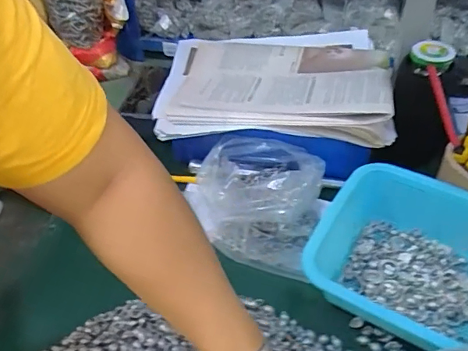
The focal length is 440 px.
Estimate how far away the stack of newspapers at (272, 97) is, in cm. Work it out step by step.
Edge pixels: (159, 94), (392, 94)
Physical size ≈ 32.6 cm
Size in pixels = 392 - 159 = 233 px
Distance from the camera = focal length · physical size / size in pixels = 440 · 32.6 / 233 = 61.6 cm
